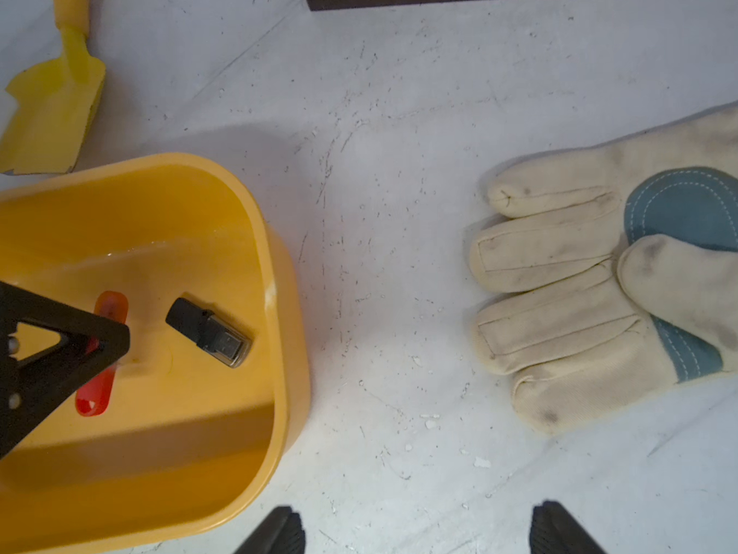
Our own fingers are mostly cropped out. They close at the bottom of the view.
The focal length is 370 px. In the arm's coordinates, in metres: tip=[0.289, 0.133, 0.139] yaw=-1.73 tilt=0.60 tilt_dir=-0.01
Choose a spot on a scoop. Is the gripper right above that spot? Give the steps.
Scoop: pixel (56, 90)
Spot straight below the gripper: (435, 435)
Gap right in the picture ≈ -0.265 m
Gap up in the picture ≈ 0.213 m
Picture right, in the arm's axes = (cos(yaw), sin(yaw)) = (cos(-1.73), sin(-1.73)) = (-0.159, -0.987)
Picture up, in the arm's axes = (-sin(yaw), cos(yaw)) = (0.987, -0.159)
Move = gap right × picture right + gap up × picture up = -0.265 × (-0.159, -0.987) + 0.213 × (0.987, -0.159) = (0.252, 0.228) m
New position = tip + move = (0.289, 0.133) + (0.252, 0.228) = (0.541, 0.361) m
Length of the move = √(0.252² + 0.228²) = 0.340 m
Lined up (within 0.02 m)? 0.340 ≥ 0.02, so no
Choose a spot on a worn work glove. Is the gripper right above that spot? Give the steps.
Worn work glove: pixel (712, 243)
Spot straight below the gripper: (435, 435)
Gap right in the picture ≈ 0.158 m
Gap up in the picture ≈ 0.105 m
Picture right, in the arm's axes = (cos(yaw), sin(yaw)) = (cos(-1.73), sin(-1.73)) = (-0.159, -0.987)
Picture up, in the arm's axes = (-sin(yaw), cos(yaw)) = (0.987, -0.159)
Move = gap right × picture right + gap up × picture up = 0.158 × (-0.159, -0.987) + 0.105 × (0.987, -0.159) = (0.079, -0.173) m
New position = tip + move = (0.289, 0.133) + (0.079, -0.173) = (0.368, -0.040) m
Length of the move = √(0.079² + (-0.173)²) = 0.190 m
Lined up (within 0.02 m)? 0.190 ≥ 0.02, so no
